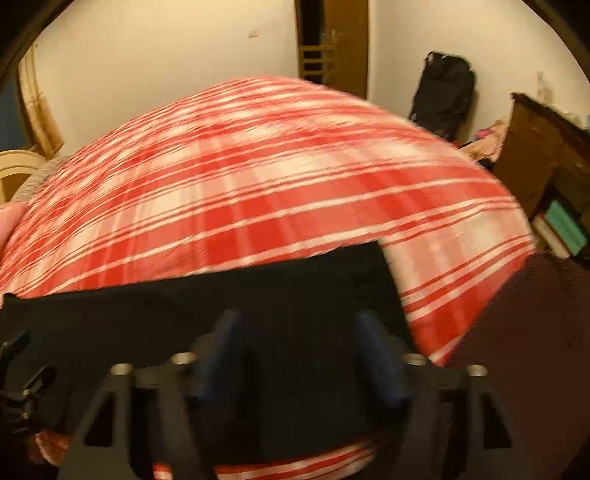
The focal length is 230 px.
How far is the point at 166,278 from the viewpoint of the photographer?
0.170m

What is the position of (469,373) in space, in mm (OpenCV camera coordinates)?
(70, 49, 62)

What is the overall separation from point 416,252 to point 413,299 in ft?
0.152

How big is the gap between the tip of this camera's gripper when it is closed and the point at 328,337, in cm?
2.8

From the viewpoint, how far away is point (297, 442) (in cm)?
9.8

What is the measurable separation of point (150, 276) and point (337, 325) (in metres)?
0.163

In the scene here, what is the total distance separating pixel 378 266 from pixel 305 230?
6.8 cm

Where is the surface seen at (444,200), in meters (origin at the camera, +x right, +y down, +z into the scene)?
(0.168, -0.060, 0.212)

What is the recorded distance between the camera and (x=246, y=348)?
0.444ft

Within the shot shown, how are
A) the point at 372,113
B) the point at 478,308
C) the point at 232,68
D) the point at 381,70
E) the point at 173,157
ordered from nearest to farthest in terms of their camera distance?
the point at 478,308 < the point at 173,157 < the point at 372,113 < the point at 232,68 < the point at 381,70

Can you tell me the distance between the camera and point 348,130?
335 mm

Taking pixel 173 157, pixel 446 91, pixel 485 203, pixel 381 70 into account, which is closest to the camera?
pixel 485 203

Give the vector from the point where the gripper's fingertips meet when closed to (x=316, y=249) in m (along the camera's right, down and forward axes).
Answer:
(0.015, -0.040, 0.051)

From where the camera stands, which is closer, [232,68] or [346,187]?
[346,187]

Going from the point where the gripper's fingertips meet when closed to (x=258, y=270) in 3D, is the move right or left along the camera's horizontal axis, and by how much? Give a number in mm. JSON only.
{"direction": "left", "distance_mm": 30}

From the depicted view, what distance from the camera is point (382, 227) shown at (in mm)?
191

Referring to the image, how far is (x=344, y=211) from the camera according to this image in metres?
0.206

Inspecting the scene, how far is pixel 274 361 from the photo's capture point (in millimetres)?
130

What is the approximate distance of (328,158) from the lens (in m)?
0.270

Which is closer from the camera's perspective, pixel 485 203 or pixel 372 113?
pixel 485 203

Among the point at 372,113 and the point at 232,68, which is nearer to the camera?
the point at 372,113

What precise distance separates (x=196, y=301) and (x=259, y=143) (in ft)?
0.879

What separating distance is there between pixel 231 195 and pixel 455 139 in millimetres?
1925

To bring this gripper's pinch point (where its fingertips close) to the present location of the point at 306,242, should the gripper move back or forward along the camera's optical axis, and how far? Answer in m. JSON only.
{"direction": "forward", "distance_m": 0.056}

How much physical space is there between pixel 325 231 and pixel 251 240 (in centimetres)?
6.4

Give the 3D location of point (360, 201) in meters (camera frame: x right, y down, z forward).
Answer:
(0.062, -0.052, 0.214)

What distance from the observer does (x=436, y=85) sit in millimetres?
1190
